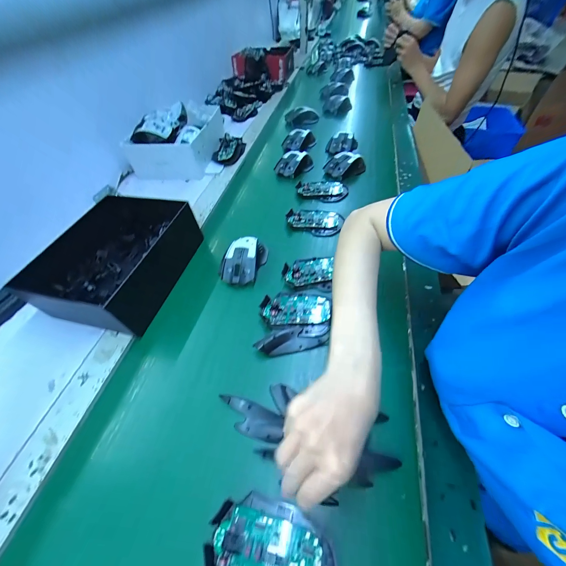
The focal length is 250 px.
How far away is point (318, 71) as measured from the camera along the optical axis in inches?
42.30

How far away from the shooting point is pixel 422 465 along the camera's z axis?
10.46 inches

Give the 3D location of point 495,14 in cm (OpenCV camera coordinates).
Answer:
(60.9, -77.1, 71.7)

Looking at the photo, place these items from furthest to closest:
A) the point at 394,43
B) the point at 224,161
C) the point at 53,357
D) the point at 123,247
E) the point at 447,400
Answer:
the point at 394,43 → the point at 224,161 → the point at 123,247 → the point at 53,357 → the point at 447,400

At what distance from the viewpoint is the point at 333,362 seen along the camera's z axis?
0.232m

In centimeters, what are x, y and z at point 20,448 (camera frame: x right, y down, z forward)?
(-31.9, 20.2, 30.4)

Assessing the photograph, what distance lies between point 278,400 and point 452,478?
194 mm

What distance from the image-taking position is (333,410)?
20.3 centimetres

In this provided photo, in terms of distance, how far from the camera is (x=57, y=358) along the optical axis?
373 millimetres

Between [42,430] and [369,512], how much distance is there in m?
0.411

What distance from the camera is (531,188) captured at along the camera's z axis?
18.2cm

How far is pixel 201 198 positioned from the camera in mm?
571

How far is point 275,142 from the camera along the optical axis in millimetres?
784

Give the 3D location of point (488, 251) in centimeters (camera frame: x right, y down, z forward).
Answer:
(18.6, -2.9, 22.6)

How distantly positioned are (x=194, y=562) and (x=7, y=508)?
285 millimetres

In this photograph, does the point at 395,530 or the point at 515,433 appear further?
the point at 395,530

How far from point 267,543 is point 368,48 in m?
1.639

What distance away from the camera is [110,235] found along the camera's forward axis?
49.0 cm

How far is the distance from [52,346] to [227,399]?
0.302 meters

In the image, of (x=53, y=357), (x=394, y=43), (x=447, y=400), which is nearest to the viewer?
(x=447, y=400)

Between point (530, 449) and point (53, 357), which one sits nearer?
point (530, 449)

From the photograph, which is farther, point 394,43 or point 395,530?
point 394,43

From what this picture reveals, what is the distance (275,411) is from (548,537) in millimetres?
233
